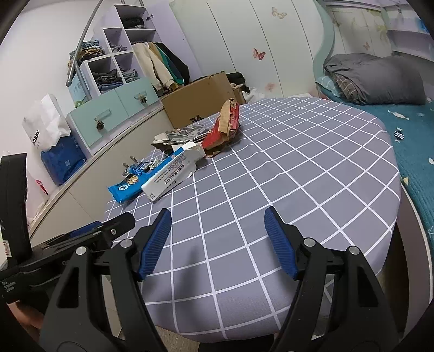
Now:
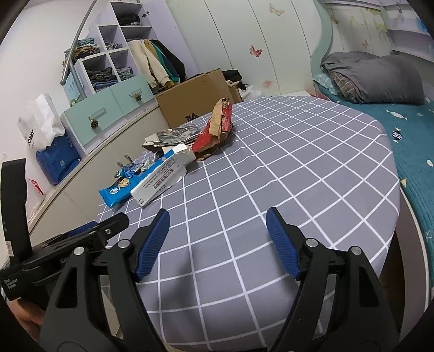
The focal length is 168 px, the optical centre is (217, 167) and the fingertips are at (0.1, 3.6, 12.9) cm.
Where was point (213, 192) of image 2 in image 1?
[224, 186]
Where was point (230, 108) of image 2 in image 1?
[237, 108]
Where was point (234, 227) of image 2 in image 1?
[246, 216]
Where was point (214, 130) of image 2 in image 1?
[224, 128]
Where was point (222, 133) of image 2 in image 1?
[230, 131]
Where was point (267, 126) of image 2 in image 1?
[272, 125]
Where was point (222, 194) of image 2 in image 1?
[232, 187]
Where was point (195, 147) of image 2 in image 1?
[204, 145]
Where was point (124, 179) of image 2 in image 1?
[133, 176]
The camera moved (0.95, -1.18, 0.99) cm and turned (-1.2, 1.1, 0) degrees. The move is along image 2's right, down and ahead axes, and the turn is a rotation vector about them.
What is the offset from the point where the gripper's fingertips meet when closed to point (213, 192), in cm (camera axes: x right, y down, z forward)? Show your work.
Match in image 1: (224, 186)
Lens distortion: small
Corrected for the turn = (224, 186) rotated by (1.2, -1.1, 0) degrees = (221, 182)
Shift in y = 182 - 192 = -10 px
Pixels from centre = 182 - 167 = 15 px
Depth = (focal length × move down - pixels from centre × move ahead) / shift = (168 × (-1.18) - 15 × 0.99) / (-10) = (-198.24 - 14.85) / (-10) = -213.09 / (-10) = 21.3 cm
Right of the camera ≈ -0.6 cm
Down from the camera ≈ 3.3 cm
Offset = (right, down, depth) - fingertips = (-0.6, 3.3, 21.3) - (0.1, 3.6, 12.9) = (-0.7, -0.3, 8.4) cm
Between the fingers? no
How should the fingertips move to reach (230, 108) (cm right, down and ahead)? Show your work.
Match in image 1: (237, 108)
Lens distortion: small
Corrected for the turn = (237, 108) rotated by (1.2, -1.1, 0) degrees = (234, 104)
Shift in x = 234 - 230 = 4 px, too small to triangulate
Depth by eye ≈ 29.9 cm
Right of the camera ≈ 2.3 cm
Down from the camera ≈ -10.9 cm
Offset = (right, down, depth) - fingertips = (2.3, -10.9, 29.9) - (0.1, 3.6, 12.9) = (2.2, -14.5, 17.0) cm
Between the fingers? no
